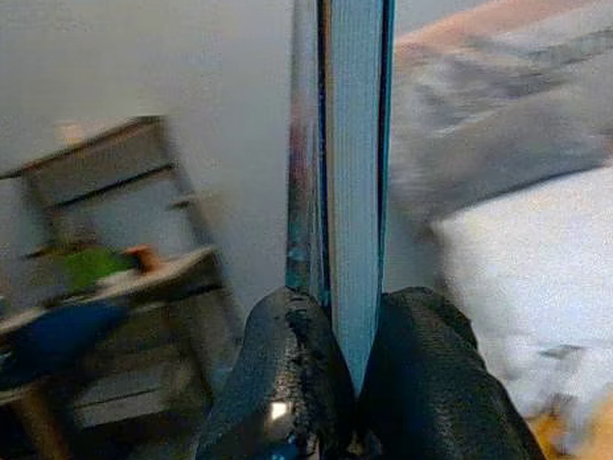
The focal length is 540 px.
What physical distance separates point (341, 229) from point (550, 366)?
570 mm

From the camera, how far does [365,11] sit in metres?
0.069

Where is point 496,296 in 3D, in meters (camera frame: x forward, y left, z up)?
(0.854, -0.304, -0.107)

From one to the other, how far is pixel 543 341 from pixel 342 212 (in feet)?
2.183

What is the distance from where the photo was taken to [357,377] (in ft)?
0.248

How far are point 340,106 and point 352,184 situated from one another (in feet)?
0.033

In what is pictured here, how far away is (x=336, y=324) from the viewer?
0.248 ft

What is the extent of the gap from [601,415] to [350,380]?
1.416 feet

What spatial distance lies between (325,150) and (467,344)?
3.3 cm

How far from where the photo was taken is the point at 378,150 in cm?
7.3

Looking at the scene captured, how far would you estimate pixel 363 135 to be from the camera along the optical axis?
0.234 ft

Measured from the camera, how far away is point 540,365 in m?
0.578

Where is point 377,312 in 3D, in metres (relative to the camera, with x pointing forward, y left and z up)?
(0.078, -0.010, -0.012)

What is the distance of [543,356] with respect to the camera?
0.588m

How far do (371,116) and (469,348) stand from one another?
0.111ft

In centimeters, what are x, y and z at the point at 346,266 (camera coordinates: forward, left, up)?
(7.5, -0.6, -0.5)

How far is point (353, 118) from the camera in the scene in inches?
2.78

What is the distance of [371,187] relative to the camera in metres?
0.073
